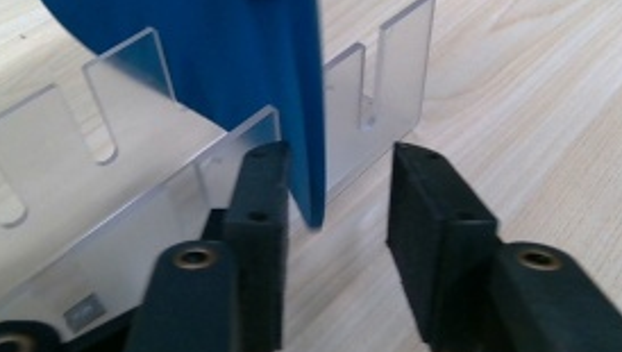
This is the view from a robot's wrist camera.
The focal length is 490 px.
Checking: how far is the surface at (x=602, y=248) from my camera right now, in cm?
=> Maybe 18.1 cm.
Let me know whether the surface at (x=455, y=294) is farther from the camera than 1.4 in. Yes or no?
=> Yes
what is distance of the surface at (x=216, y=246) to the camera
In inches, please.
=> 3.0 in, roughly.
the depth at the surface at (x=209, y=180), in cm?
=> About 12.7 cm.
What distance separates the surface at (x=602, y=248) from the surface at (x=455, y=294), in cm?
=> 12.8 cm or so.
